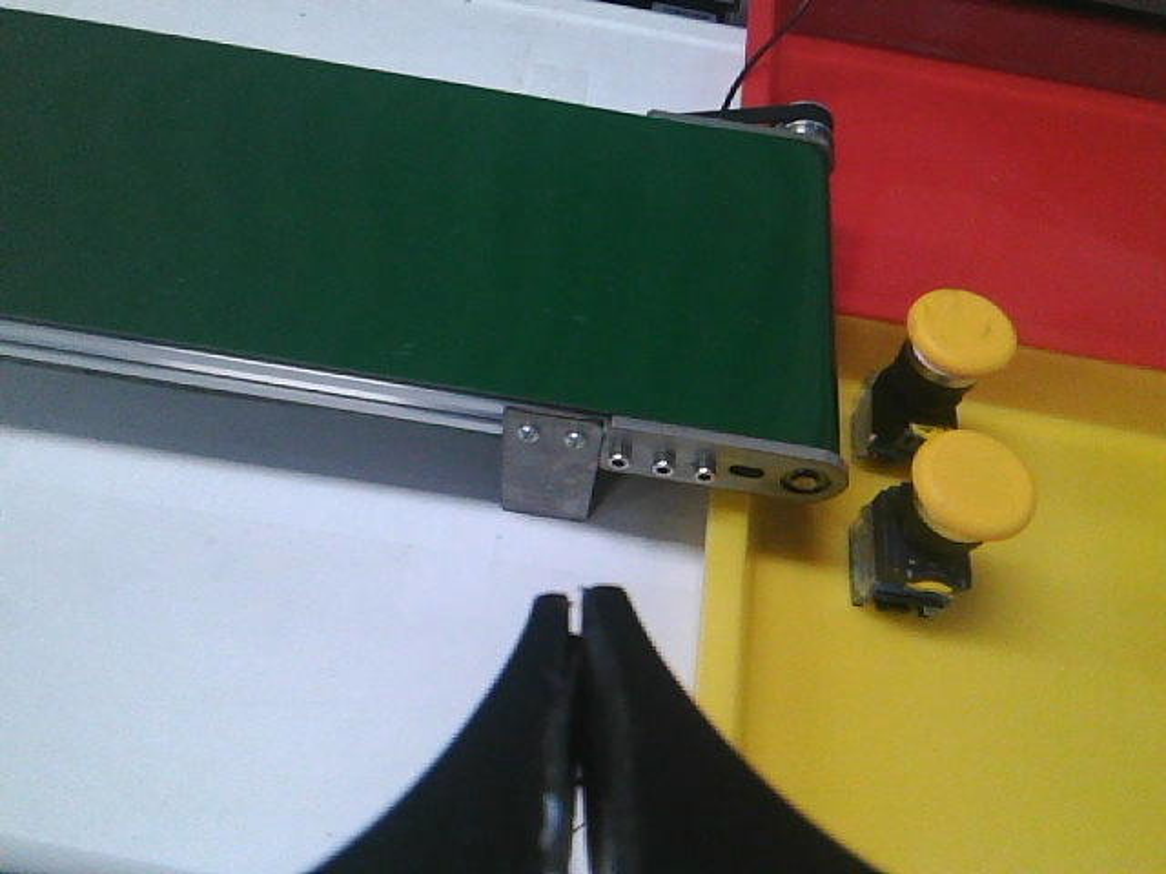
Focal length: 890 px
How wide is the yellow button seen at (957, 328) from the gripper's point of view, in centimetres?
3.7 centimetres
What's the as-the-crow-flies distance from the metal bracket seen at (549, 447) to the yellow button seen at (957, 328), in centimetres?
14.7 centimetres
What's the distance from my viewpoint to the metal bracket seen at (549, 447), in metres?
0.299 metres
